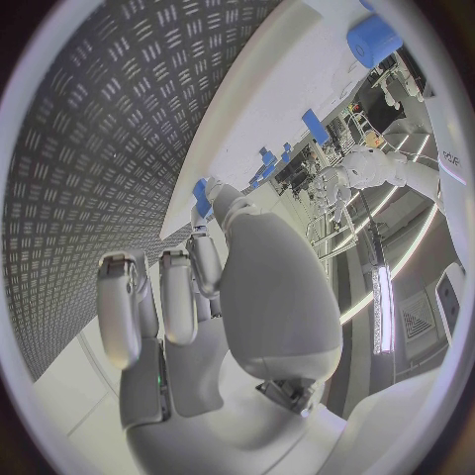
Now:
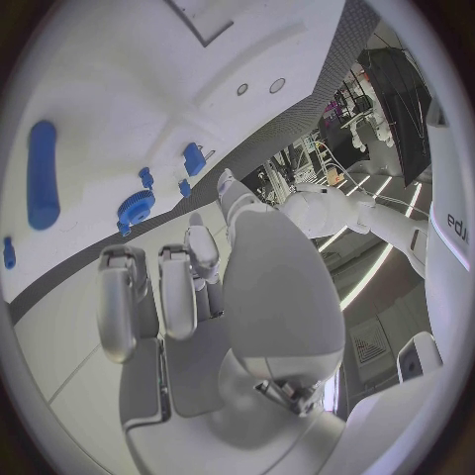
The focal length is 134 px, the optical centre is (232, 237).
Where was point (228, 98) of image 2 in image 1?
[326, 107]
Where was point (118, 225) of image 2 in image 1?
[249, 183]
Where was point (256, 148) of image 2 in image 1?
hidden
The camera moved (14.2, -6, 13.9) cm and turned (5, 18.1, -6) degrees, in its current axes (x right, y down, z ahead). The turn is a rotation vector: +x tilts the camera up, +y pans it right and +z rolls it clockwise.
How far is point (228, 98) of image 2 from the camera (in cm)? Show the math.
Match in image 1: (326, 107)
Lens distortion: too large to triangulate
Depth ≈ 10.4 cm
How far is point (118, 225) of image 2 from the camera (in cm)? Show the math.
Match in image 1: (249, 183)
Lens distortion: too large to triangulate
Depth ≈ 17.5 cm
